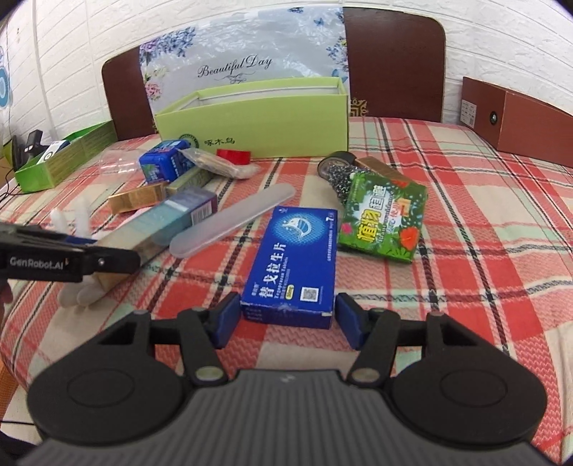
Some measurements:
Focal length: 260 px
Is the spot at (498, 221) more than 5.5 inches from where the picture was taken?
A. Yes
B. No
A
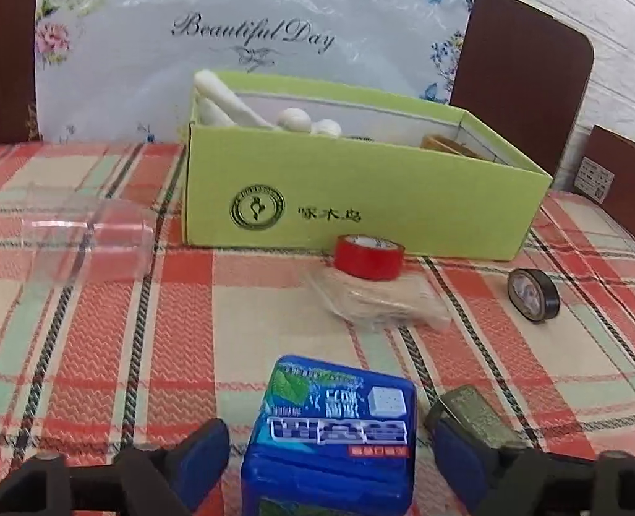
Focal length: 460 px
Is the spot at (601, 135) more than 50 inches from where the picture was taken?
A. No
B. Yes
A
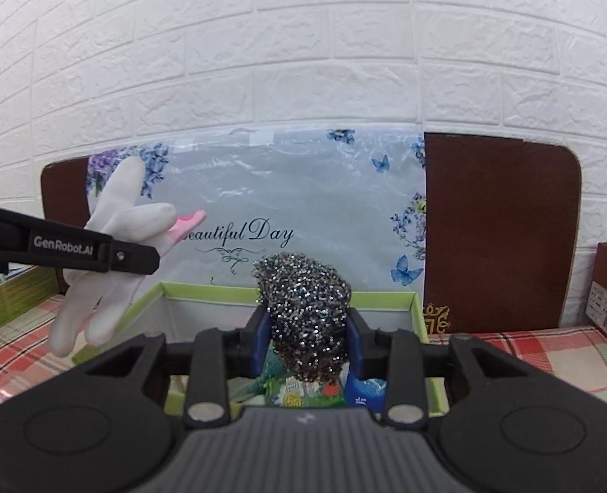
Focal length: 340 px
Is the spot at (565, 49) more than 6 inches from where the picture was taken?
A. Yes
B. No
A
